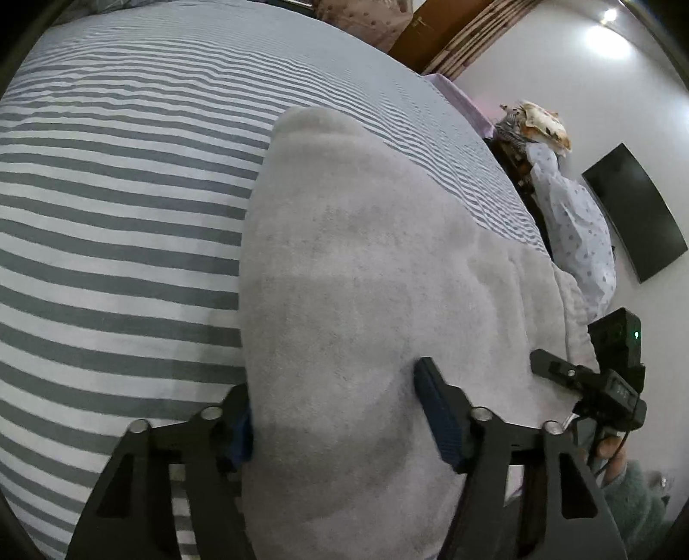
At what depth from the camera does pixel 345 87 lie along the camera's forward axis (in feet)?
1.06

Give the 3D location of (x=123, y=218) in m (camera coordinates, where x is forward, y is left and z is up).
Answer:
(0.098, 0.116, 0.038)

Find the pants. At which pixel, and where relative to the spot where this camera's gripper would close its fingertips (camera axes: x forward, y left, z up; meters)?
(366, 259), offset (-0.011, -0.010, 0.049)

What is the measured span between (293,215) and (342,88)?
0.34m

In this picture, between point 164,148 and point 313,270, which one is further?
point 164,148

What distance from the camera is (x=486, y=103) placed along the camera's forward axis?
2108mm

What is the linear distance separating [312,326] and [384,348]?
0.03 meters

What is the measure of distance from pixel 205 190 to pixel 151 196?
0.03m

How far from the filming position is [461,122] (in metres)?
0.80

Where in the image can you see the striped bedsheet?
(121, 207)

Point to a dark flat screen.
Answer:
(633, 211)

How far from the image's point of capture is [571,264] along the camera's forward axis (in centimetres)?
110.5

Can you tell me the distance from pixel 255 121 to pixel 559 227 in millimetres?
1703

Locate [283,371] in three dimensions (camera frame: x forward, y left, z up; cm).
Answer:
(8.8, 2.1, -2.8)

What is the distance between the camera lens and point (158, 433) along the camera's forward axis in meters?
0.06

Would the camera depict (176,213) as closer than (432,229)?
Yes

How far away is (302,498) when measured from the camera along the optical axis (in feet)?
0.24

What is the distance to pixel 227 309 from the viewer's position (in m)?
0.12

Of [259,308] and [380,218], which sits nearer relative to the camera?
[259,308]

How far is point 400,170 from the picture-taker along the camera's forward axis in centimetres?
15.4

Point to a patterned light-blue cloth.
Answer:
(573, 224)
